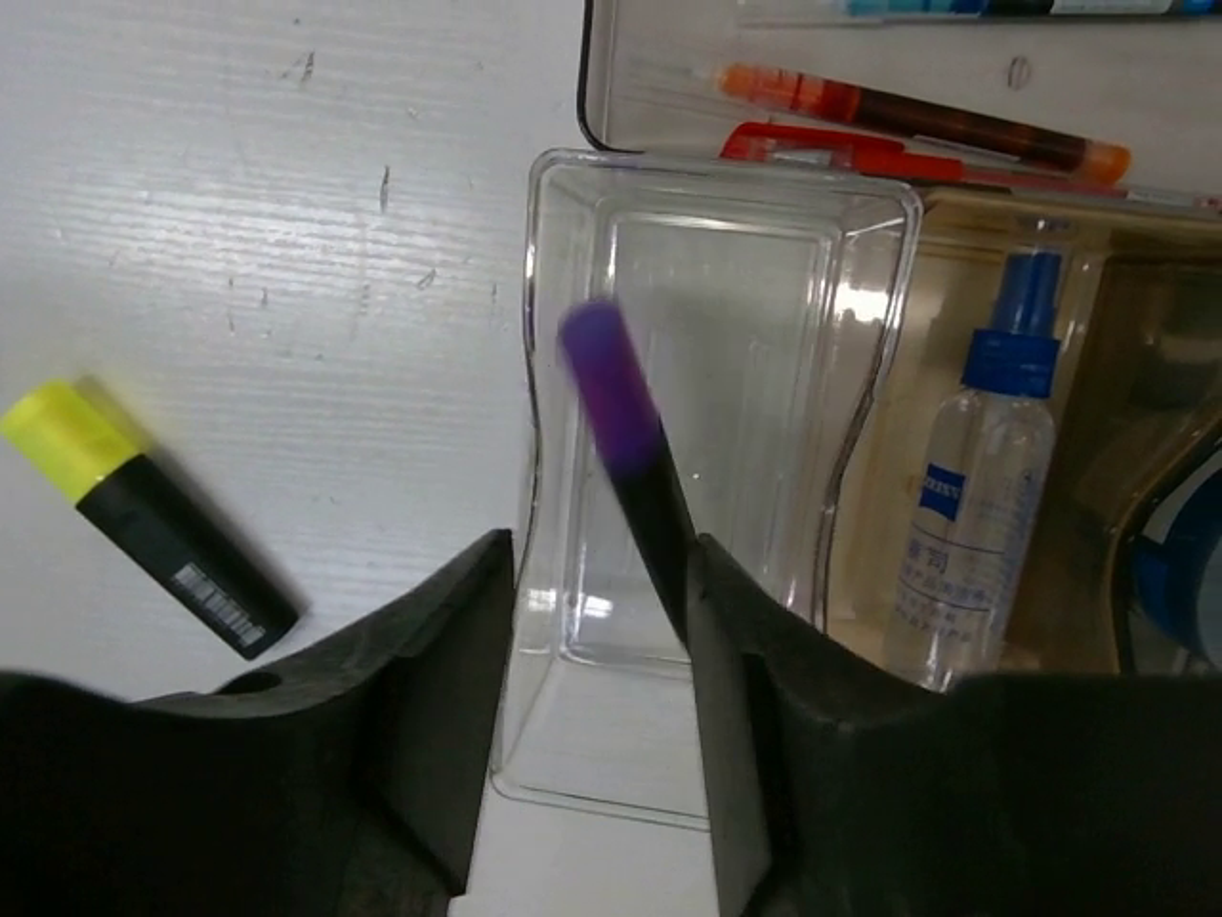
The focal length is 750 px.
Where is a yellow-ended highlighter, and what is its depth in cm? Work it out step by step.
Position in the image: (144, 516)
Edges: (26, 396), (272, 642)
Apparent span = sqrt((272 - 26)^2 + (642 - 396)^2) = 348 px
Real span ≈ 10.3 cm
Distance = focal length * real span / apparent span = 750 * 10.3 / 348 = 22.2 cm
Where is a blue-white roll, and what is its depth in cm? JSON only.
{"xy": [1184, 574], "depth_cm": 18.4}
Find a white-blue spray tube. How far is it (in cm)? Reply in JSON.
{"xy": [974, 497], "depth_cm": 20.5}
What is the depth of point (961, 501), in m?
0.21
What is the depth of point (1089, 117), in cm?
20.4
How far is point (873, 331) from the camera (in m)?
0.22
